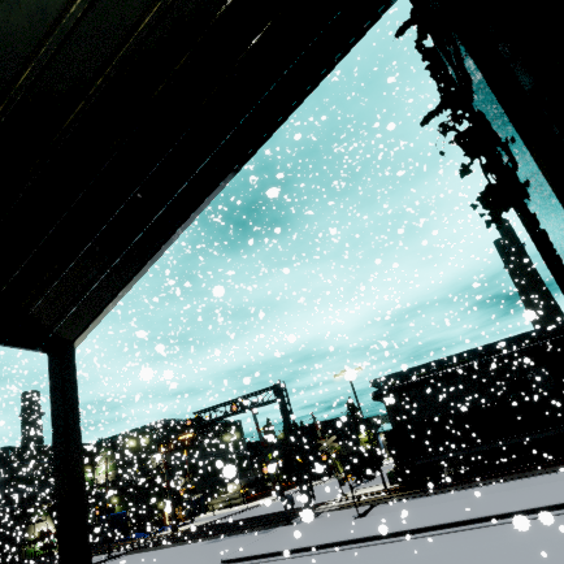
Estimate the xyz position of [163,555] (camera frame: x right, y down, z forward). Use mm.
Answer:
(-8052, 18442, 25661)

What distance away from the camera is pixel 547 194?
11.4 ft

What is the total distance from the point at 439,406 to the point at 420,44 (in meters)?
47.3

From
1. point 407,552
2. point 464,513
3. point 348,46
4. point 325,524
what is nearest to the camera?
point 348,46

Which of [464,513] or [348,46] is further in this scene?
[464,513]

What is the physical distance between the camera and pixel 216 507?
2443 inches

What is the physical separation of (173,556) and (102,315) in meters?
25.3

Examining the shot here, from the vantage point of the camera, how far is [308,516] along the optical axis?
17.1ft

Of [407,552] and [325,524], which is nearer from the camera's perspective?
[407,552]

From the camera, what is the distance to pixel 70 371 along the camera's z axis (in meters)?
5.33

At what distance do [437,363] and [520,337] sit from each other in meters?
8.28

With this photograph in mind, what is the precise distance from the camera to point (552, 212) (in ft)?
11.6

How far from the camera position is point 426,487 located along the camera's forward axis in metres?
27.1

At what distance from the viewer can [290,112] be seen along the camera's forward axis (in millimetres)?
5365

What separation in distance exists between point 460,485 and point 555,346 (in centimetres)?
2493

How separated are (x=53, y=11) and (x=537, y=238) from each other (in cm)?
423

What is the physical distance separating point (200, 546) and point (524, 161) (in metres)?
30.1

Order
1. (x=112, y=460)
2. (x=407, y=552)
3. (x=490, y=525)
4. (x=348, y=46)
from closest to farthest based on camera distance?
(x=348, y=46)
(x=407, y=552)
(x=490, y=525)
(x=112, y=460)

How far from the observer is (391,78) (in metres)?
7.54

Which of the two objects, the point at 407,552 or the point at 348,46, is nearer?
the point at 348,46

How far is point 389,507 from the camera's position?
23.9m

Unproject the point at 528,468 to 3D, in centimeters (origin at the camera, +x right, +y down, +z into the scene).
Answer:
(1359, 1059, 2389)

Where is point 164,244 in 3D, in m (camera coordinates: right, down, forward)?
(-1.61, -0.47, 5.51)
